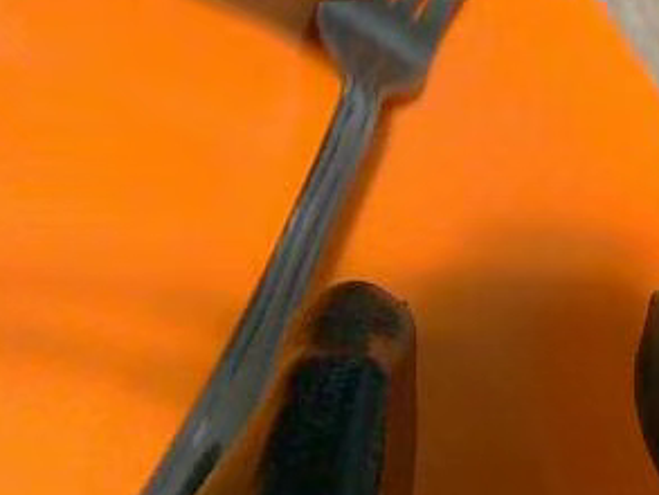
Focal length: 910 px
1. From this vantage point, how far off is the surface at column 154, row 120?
It's about 13.9 cm away.
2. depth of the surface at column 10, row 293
About 11.7 cm.
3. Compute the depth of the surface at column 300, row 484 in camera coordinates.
6.5 cm from the camera.
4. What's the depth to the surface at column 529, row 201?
It's roughly 16.3 cm from the lens.
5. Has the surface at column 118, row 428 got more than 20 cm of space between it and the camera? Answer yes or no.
No.
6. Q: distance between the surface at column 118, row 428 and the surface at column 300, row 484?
Best guess: 5.4 cm.
